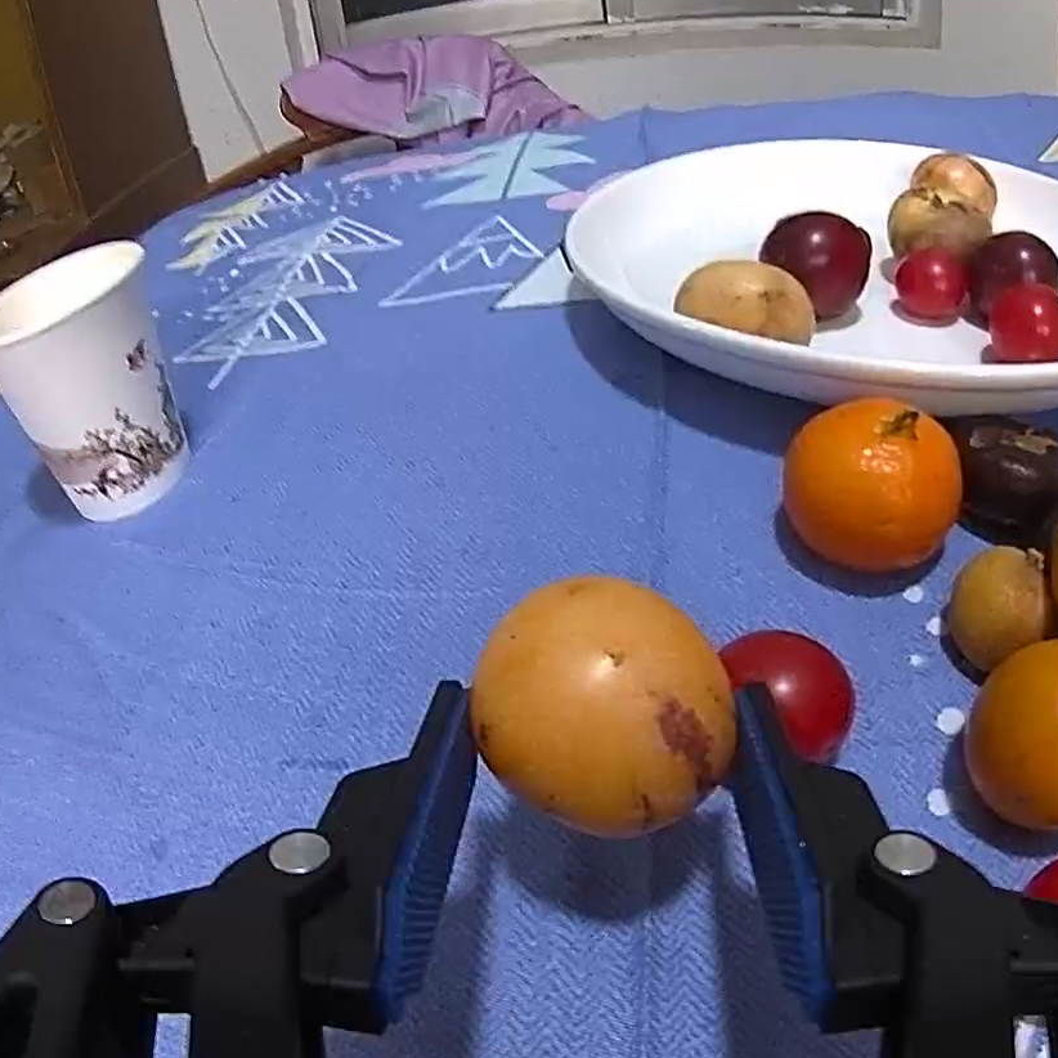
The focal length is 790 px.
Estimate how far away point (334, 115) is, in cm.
98.7
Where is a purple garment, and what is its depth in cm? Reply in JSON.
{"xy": [420, 88], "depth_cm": 97.5}
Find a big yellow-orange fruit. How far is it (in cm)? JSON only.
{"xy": [603, 705], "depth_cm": 10.2}
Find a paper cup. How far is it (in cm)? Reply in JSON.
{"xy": [81, 377], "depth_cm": 21.4}
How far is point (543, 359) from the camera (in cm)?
29.4
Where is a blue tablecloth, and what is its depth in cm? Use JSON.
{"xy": [355, 461], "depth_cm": 25.9}
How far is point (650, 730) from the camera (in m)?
0.102
